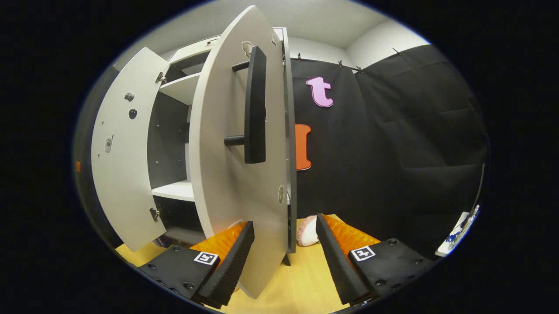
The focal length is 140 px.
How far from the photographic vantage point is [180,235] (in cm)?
39.0

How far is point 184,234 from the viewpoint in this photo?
0.409m

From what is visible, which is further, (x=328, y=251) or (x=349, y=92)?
(x=349, y=92)

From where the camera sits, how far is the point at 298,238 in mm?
572

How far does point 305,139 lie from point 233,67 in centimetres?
68.9

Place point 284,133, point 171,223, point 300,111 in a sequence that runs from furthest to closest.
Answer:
point 300,111, point 171,223, point 284,133

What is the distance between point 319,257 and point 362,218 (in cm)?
67.2

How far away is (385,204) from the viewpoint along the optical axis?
2.542ft

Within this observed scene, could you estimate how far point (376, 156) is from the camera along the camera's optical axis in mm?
871

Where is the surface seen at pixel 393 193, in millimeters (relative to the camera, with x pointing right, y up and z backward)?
(822, -272, -725)

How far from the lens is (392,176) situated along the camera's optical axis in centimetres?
74.5

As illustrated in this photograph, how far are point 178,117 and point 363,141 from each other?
119.1 cm

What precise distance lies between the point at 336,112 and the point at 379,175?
2.036 feet

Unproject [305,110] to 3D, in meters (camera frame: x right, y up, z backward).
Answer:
(0.164, 0.358, -0.829)

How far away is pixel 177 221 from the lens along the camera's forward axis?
495 mm

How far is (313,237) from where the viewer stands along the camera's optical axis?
1.838 ft

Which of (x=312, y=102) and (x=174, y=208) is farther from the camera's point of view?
(x=312, y=102)

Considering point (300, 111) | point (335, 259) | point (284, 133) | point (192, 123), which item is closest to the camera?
point (335, 259)

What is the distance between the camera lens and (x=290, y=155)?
341 mm

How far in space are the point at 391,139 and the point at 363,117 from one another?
29.8 cm

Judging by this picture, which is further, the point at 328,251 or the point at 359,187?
the point at 359,187

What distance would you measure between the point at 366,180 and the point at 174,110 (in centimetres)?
132.2

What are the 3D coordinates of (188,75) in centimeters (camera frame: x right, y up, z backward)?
(-49.9, 52.4, -48.7)
